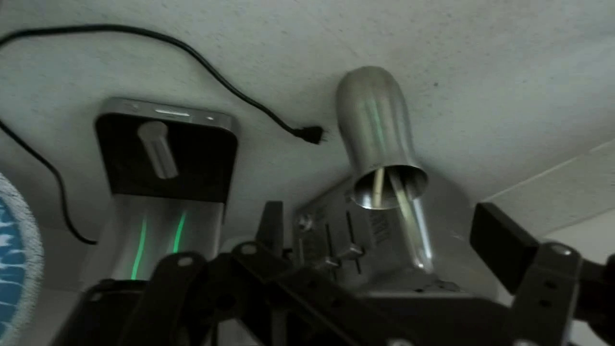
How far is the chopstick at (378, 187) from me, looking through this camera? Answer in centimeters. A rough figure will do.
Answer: 38 cm.
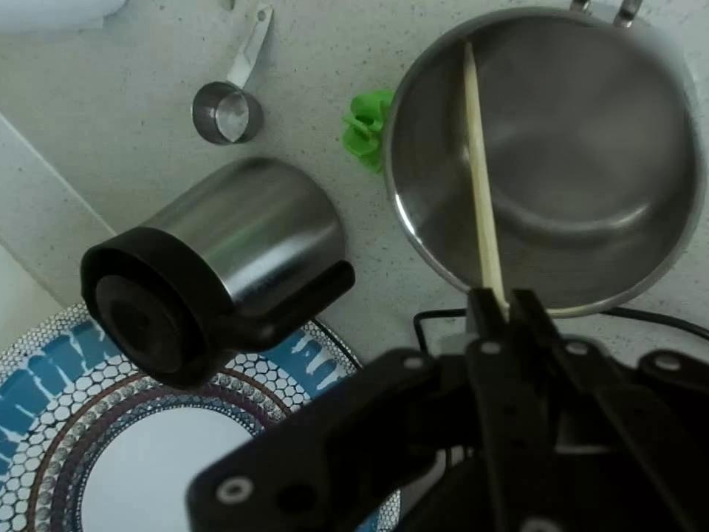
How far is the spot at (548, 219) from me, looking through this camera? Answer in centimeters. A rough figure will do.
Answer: 38 cm.
